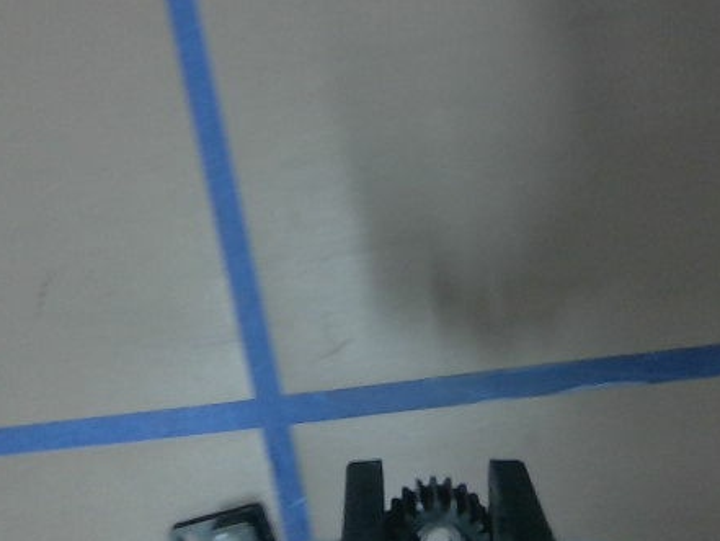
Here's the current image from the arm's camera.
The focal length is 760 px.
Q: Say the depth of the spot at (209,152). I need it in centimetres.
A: 24.7 cm.
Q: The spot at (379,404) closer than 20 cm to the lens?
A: No
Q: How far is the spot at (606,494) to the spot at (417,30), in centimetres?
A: Around 15.9 cm.
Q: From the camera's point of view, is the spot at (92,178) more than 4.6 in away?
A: Yes
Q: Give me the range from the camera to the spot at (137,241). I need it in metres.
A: About 0.254 m.
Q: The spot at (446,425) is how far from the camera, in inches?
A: It's about 9.8 in away.
